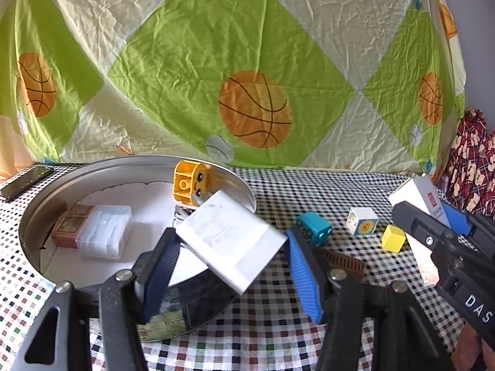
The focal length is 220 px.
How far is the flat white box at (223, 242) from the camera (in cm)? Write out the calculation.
True size ≈ 3.6 cm
Opposite edges: (205, 264), (252, 211)
Apparent size = sqrt((252 - 205)^2 + (264 - 211)^2) = 71 px
Distance = focal length * true size / apparent size = 220 * 3.6 / 71 = 11.2 cm
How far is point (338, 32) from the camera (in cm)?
36.1
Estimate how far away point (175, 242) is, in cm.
10.8
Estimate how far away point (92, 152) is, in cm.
43.0
